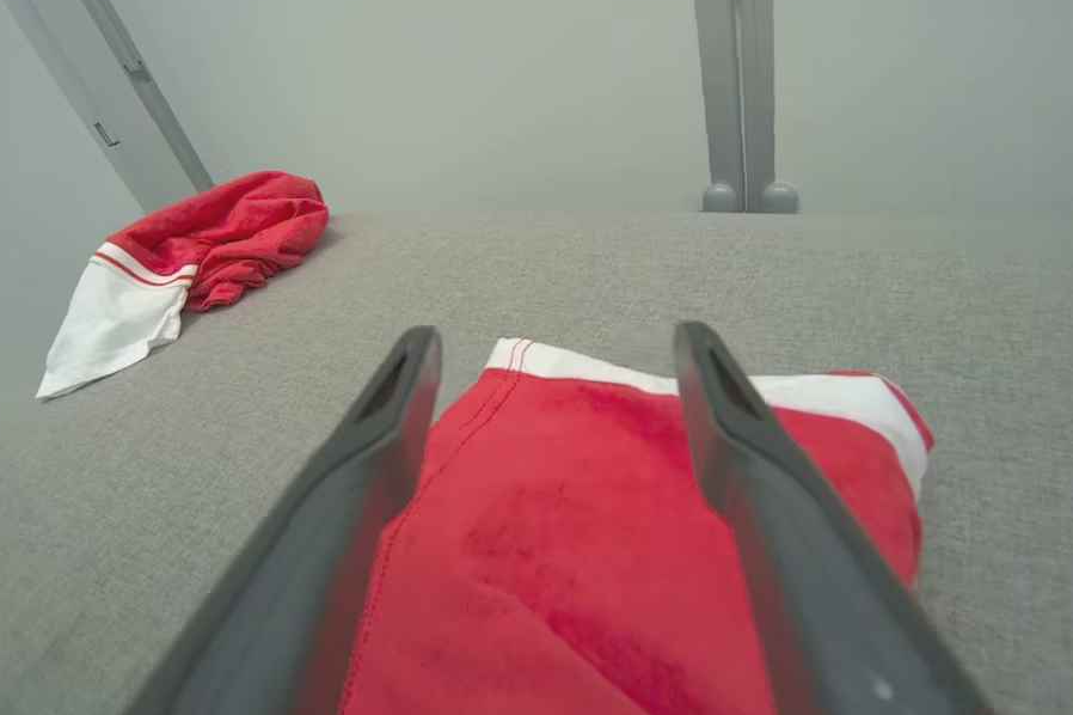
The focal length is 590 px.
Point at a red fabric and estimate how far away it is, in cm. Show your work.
Location: (240, 228)
Endpoints: (158, 274), (321, 200)
Size in the image = sqrt((321 - 158)^2 + (274 - 200)^2) = 179 px
Physical size ≈ 13.9 cm
Depth = focal length * physical size / size in the image = 590 * 13.9 / 179 = 45.8 cm
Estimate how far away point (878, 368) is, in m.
0.245
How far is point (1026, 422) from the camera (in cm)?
20.9
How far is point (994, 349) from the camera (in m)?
0.240
